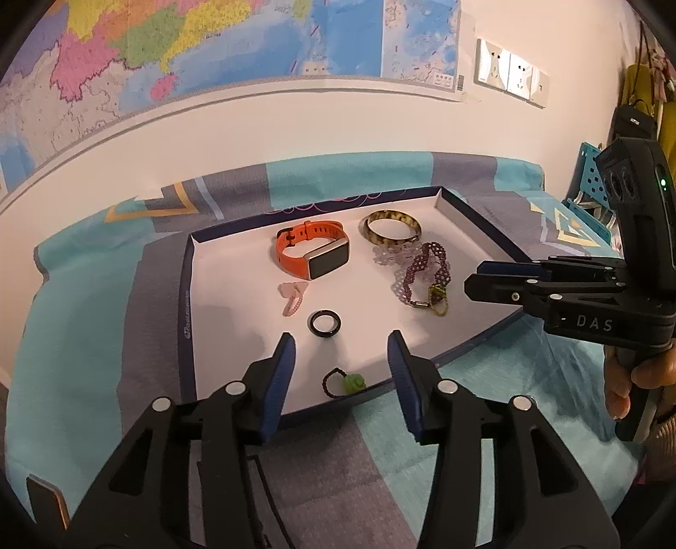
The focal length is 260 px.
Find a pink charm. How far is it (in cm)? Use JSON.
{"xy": [292, 290], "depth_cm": 20.0}
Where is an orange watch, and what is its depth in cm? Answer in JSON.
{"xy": [329, 256], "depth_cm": 21.3}
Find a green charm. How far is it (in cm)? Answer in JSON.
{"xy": [353, 382], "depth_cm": 14.7}
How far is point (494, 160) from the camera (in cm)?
40.8
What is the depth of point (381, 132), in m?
0.331
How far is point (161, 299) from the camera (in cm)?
19.3
